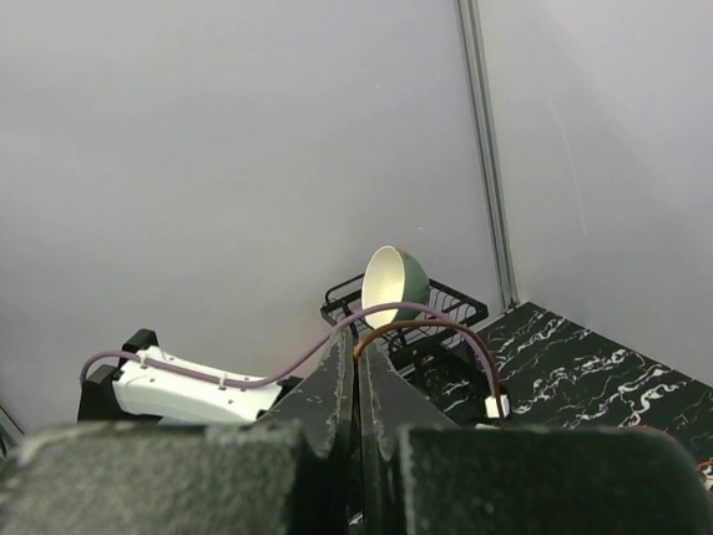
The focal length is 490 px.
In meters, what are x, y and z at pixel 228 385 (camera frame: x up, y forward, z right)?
(-0.127, 0.520, -0.136)

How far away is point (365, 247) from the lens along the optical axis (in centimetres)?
100.1

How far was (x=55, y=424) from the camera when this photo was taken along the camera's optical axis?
2.729 feet

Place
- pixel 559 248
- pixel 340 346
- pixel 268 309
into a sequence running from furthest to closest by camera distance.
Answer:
pixel 559 248 → pixel 268 309 → pixel 340 346

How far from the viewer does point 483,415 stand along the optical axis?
90.2 centimetres

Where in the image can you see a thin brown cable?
(426, 322)

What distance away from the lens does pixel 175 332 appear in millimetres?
877

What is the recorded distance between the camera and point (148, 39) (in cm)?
72.7

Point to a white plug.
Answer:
[492, 405]

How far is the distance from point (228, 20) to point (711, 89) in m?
0.693

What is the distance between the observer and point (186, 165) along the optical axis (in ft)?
2.633

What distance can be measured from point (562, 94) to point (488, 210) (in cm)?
33.2

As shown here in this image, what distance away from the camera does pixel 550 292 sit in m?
1.096

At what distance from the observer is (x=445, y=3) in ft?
3.003

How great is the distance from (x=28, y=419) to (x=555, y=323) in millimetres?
1040

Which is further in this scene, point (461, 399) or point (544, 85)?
point (461, 399)

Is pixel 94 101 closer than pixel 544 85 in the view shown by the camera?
Yes

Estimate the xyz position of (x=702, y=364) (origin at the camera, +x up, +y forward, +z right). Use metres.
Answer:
(-0.167, 0.822, 0.595)

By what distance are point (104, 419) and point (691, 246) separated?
0.846 meters
